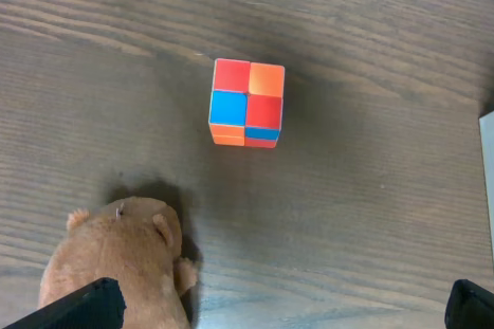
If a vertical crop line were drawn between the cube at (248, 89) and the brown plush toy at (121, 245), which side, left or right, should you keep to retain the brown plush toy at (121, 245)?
Left.
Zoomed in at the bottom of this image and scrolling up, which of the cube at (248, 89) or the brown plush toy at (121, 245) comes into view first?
The brown plush toy.
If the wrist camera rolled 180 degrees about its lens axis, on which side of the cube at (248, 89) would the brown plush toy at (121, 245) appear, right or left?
Right.
